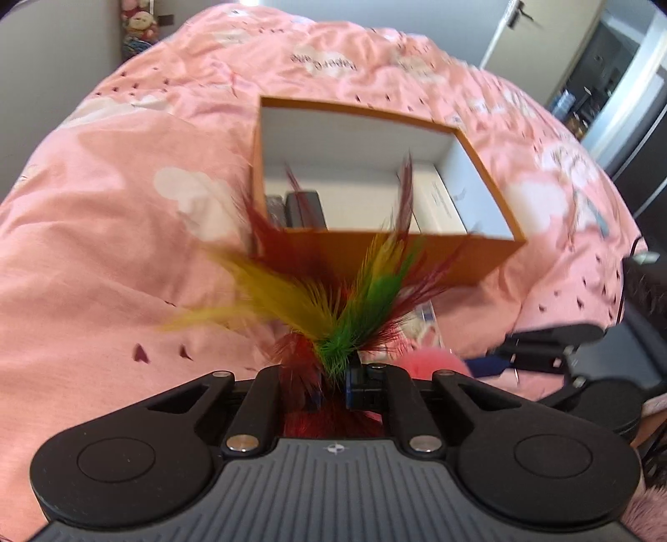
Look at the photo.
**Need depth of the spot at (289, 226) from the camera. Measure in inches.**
11.8

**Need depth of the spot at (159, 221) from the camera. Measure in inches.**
9.4

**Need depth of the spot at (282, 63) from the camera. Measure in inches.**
23.6

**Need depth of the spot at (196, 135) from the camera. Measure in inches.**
14.1

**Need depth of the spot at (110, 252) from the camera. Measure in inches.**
7.6

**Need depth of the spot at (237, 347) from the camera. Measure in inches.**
9.7

